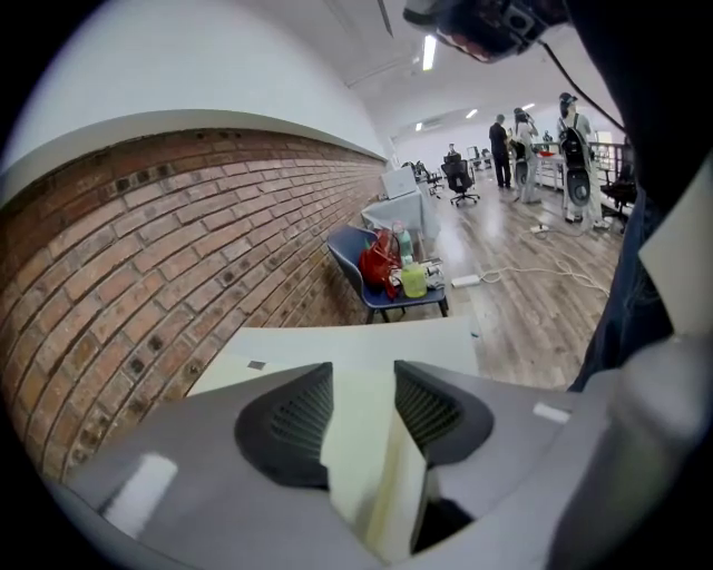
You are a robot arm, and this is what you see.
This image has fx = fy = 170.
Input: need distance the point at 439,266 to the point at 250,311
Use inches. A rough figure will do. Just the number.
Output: 35
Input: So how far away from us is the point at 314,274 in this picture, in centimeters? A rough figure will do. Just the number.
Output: 86
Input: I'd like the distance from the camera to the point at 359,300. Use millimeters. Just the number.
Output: 1283
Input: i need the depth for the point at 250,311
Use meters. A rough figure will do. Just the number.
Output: 0.51
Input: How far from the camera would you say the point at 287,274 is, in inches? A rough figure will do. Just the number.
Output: 28
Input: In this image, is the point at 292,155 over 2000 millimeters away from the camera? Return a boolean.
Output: false
